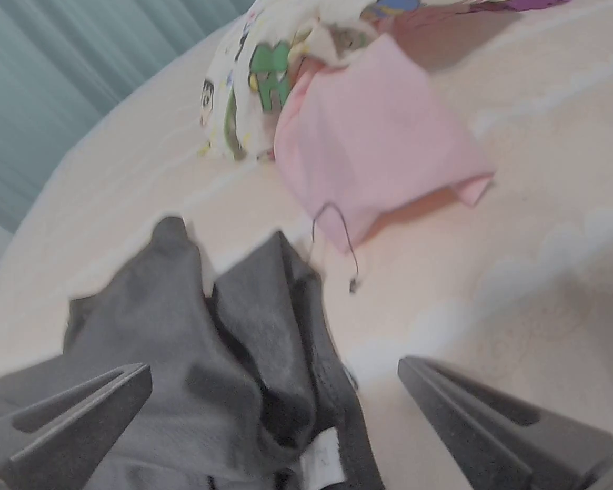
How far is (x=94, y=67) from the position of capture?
0.95 metres

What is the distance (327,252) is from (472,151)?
7.6 cm

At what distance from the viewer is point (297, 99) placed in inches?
5.83

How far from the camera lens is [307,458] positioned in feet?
0.25

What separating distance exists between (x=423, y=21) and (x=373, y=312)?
0.922ft

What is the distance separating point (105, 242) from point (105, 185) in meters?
0.15

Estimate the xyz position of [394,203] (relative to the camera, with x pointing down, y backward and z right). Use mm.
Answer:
(-15, -101, 33)

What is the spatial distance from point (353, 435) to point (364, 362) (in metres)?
0.03

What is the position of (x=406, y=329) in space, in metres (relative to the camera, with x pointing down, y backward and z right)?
(0.032, -0.100, 0.038)

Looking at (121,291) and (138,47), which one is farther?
(138,47)

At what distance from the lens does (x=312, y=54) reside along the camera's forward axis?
0.13m

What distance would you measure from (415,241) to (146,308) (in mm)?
150

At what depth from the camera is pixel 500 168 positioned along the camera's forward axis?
11.3 centimetres

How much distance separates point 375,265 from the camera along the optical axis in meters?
0.12

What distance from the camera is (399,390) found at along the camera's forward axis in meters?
0.09

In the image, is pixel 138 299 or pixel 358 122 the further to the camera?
pixel 138 299

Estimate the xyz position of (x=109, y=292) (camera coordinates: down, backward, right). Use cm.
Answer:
(3.8, -17.0, -14.5)

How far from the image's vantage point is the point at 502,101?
5.24 inches

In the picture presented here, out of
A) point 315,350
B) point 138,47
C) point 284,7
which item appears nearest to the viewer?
point 315,350

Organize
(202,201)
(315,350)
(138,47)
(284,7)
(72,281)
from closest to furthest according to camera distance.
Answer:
(315,350), (284,7), (202,201), (72,281), (138,47)

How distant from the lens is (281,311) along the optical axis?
11.0cm

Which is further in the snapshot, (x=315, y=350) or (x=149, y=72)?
(x=149, y=72)

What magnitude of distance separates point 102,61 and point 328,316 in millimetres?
1605
